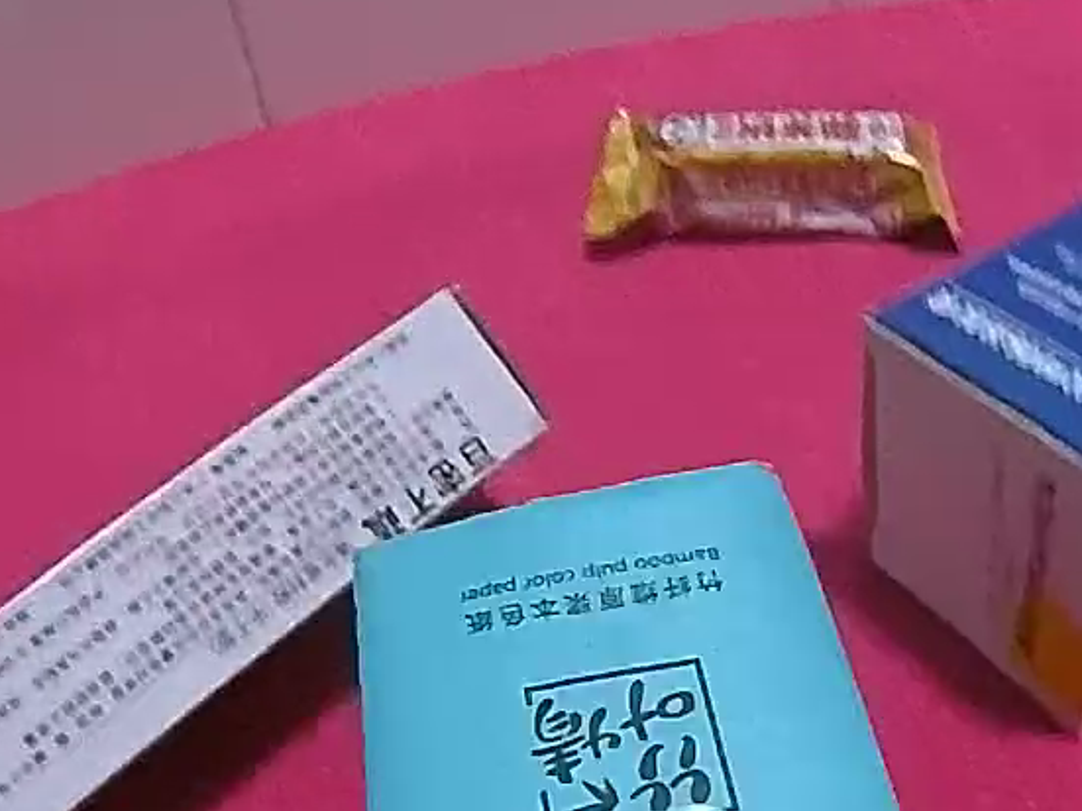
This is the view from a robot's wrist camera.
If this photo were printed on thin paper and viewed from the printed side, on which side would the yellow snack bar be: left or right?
Right
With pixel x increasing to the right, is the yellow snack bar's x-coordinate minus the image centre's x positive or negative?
Positive
